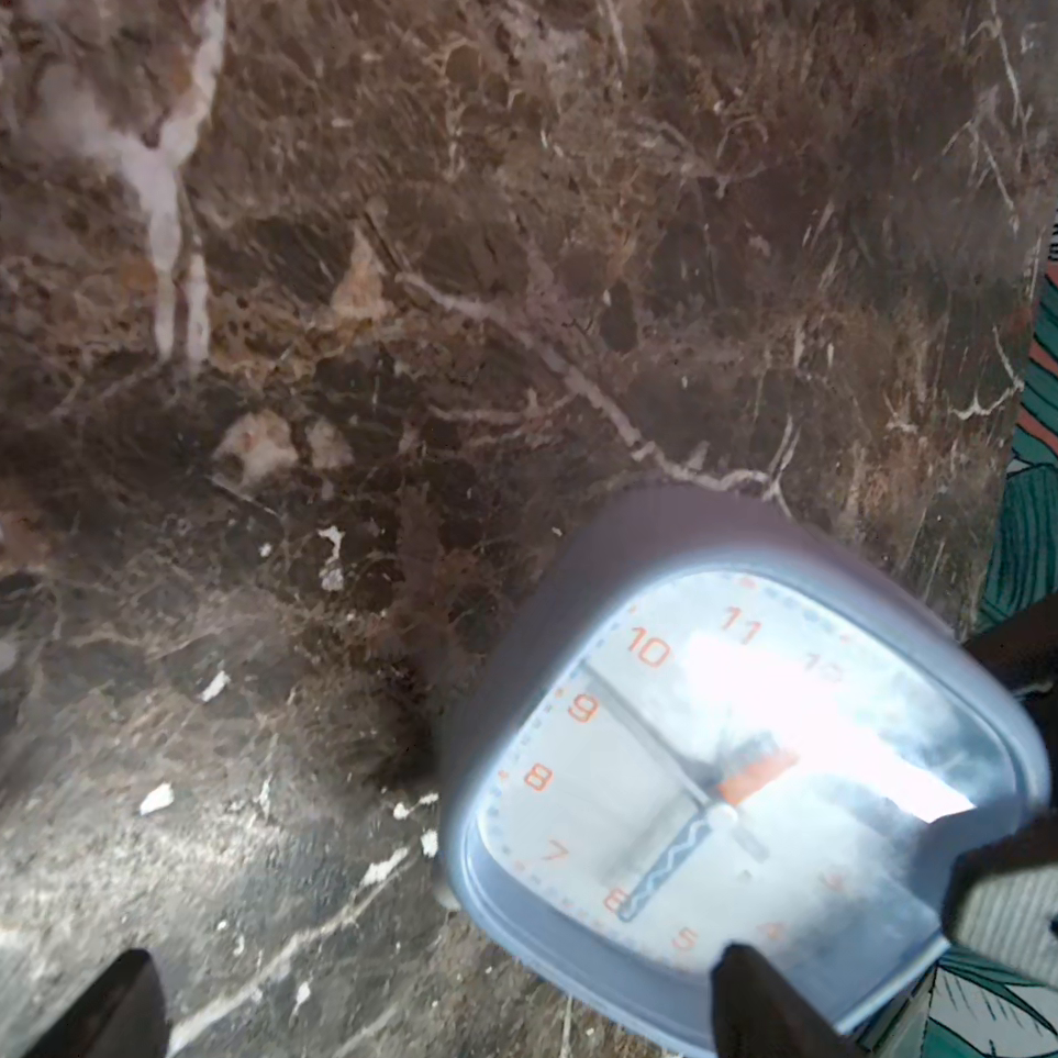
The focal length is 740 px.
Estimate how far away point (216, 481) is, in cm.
12.7
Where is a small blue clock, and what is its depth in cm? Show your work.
Position in the image: (732, 748)
Endpoints: (578, 998), (878, 573)
Apparent size = √((878 - 578)² + (998 - 573)²) = 520 px
Real size ≈ 8.9 cm
Distance = focal length · real size / apparent size = 740 · 8.9 / 520 = 12.7 cm
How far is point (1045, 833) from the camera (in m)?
0.121
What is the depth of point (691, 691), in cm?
12.3
